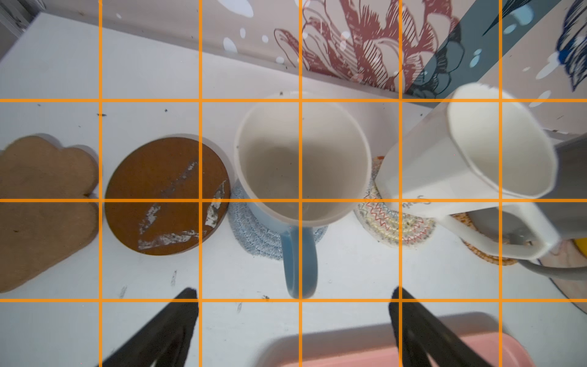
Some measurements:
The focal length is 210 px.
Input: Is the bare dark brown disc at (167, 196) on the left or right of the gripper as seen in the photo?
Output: left
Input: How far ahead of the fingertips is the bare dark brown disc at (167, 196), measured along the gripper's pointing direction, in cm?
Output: 10.8 cm
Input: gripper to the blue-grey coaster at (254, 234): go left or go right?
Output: left
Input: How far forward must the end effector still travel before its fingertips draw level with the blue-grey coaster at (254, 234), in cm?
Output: 9.7 cm
